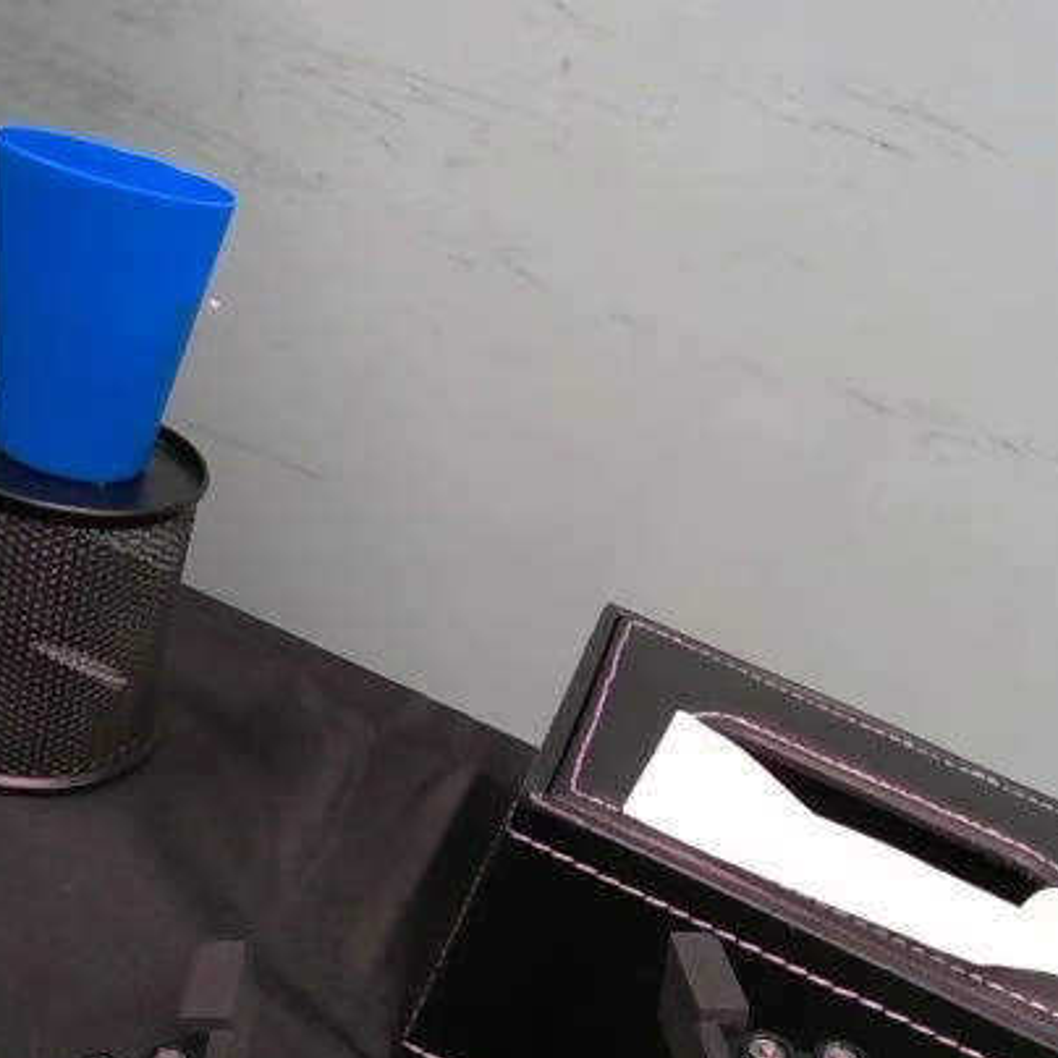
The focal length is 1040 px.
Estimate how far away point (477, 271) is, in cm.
65.3
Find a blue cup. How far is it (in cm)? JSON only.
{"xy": [108, 234], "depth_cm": 24.9}
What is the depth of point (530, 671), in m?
0.752
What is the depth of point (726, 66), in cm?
57.0
